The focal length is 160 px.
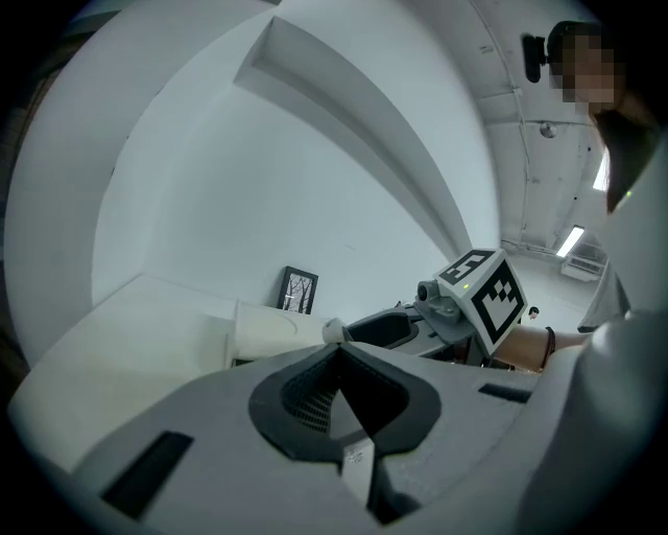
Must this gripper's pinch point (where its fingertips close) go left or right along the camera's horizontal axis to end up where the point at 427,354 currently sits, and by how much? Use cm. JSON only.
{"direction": "right", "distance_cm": 6.1}

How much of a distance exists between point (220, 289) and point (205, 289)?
43 mm

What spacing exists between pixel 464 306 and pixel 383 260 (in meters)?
0.610

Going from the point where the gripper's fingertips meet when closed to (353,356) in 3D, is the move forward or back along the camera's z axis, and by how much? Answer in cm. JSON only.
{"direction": "back", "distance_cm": 2.5}

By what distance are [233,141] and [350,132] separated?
15.33 inches

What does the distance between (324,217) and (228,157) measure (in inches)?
12.83

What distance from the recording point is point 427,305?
0.512 ft

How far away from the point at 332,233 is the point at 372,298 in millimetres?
364

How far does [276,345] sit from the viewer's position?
7.98 inches

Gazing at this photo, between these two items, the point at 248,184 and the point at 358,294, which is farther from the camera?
the point at 358,294

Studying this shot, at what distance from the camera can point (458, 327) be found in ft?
0.346

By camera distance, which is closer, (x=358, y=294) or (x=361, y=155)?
(x=361, y=155)

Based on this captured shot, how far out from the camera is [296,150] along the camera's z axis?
39.7cm

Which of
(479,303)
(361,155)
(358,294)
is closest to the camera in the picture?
(479,303)

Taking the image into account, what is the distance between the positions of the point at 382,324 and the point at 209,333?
0.325 metres

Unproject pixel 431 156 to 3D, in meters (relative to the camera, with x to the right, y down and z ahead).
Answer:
(0.374, -0.432, 0.487)

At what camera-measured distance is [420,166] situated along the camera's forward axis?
0.573 meters

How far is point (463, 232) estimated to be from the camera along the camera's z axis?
910mm

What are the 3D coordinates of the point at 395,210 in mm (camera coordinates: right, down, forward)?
(268, -254, 669)

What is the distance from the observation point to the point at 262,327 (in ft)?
0.742

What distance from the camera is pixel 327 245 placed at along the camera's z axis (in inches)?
20.60

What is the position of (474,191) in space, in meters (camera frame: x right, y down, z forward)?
(1.024, -0.554, 0.878)

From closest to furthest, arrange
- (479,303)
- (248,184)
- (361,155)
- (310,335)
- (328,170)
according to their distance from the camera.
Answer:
(479,303)
(310,335)
(248,184)
(328,170)
(361,155)

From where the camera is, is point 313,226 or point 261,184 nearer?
point 261,184

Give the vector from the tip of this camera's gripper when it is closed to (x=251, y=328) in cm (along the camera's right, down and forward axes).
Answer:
(-13.4, 3.9, 9.9)

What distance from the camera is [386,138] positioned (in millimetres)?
501

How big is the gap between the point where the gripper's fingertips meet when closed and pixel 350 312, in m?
0.563
